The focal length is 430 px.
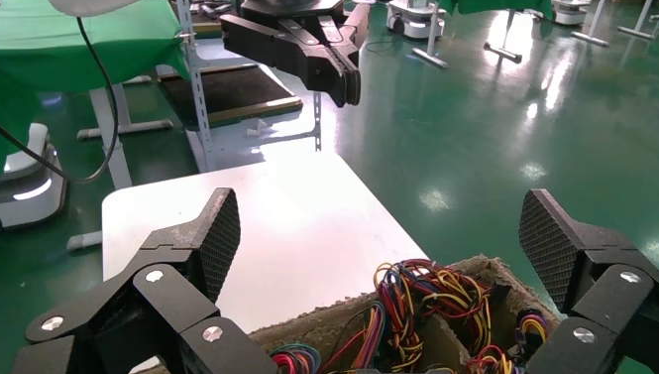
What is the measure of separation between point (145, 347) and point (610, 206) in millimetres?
2438

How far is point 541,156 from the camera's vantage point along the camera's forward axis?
96.63 inches

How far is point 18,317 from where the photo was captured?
1603 millimetres

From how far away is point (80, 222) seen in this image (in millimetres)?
2033

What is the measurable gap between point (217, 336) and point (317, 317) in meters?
0.336

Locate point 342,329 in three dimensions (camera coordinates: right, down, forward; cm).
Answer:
(1.3, 13.3, 40.6)

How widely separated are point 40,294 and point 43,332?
194.9 centimetres

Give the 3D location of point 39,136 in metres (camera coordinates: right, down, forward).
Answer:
(-1.284, -0.225, 1.959)

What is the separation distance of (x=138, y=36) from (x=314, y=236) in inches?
36.04

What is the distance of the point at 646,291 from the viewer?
86mm

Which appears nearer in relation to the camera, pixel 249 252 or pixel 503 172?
pixel 249 252

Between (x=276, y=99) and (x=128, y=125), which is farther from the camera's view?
(x=128, y=125)

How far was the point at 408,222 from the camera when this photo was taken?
6.596ft

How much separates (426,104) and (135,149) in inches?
75.03

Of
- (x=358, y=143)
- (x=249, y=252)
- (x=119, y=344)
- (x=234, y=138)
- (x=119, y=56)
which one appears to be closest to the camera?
(x=119, y=344)

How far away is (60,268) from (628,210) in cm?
256.8

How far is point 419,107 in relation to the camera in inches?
117.30

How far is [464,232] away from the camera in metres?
1.940

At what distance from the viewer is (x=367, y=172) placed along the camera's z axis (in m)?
2.357

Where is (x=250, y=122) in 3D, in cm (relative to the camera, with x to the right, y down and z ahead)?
(-34.6, -28.5, 191.7)

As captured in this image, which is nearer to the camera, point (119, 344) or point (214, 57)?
point (119, 344)

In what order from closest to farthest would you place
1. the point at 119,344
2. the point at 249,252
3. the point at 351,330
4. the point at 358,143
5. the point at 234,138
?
1. the point at 119,344
2. the point at 351,330
3. the point at 249,252
4. the point at 234,138
5. the point at 358,143

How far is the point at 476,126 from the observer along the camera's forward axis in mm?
2748
